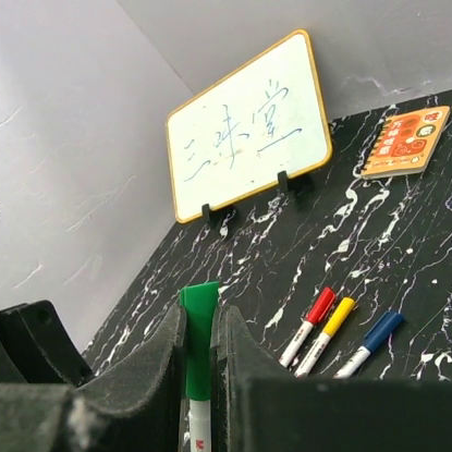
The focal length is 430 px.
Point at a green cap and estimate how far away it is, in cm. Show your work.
Location: (199, 298)
Opposite edges: (199, 284), (199, 400)
Size in pixels = 400 - 284 = 116 px
True size ~ 3.8 cm
Distance from the camera = focal length * true size / size in pixels = 430 * 3.8 / 116 = 14.1 cm
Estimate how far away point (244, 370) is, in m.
0.086
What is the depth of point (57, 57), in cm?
70.5
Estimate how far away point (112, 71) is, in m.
0.761
